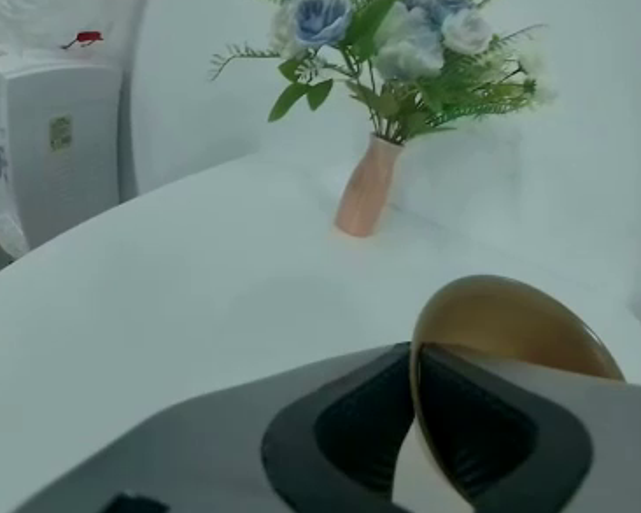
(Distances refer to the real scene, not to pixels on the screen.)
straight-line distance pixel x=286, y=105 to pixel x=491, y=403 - 23.7 centimetres.
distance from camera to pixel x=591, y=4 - 14.5 centimetres.
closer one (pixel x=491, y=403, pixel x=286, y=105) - Pixel x=491, y=403.
